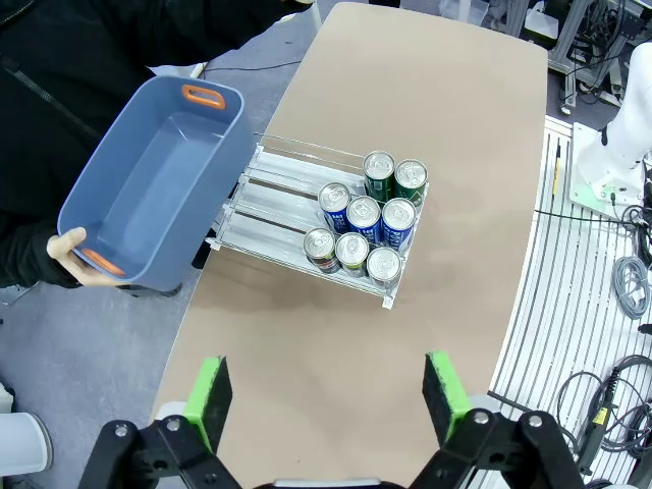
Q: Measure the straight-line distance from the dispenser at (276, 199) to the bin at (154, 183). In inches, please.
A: 10.0
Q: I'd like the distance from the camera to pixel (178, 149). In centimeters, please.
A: 57.0
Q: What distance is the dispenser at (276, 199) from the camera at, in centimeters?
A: 73.0
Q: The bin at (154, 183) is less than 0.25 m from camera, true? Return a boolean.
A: false
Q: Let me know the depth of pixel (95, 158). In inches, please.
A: 18.6
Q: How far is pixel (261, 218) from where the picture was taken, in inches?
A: 28.5
